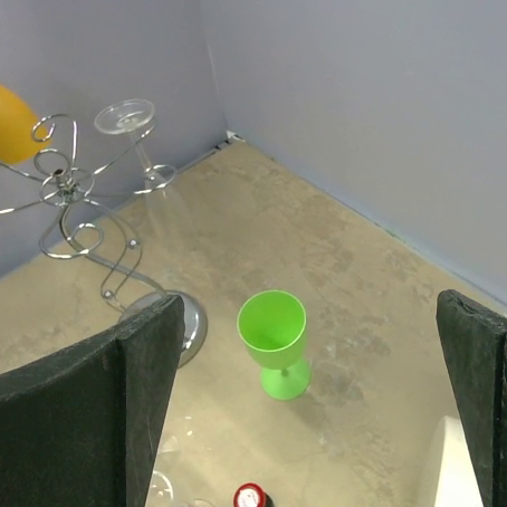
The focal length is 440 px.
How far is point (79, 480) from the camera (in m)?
0.083
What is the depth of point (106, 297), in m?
0.741
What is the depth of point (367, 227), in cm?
84.0
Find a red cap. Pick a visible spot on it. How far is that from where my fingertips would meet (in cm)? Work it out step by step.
Where the fingertips would meet: pixel (309, 297), depth ≈ 15.0 cm
Red cap: pixel (251, 496), depth ≈ 48.7 cm
Ahead = object depth − fingertip depth = 48.7 − 15.0 = 33.7 cm
Right of the fingertips ≈ -6.7 cm
Down from the fingertips ≈ 26.0 cm
Total distance = √(ahead² + right² + down²) = √(33.7² + (-6.7)² + 26.0²) = 43.1 cm
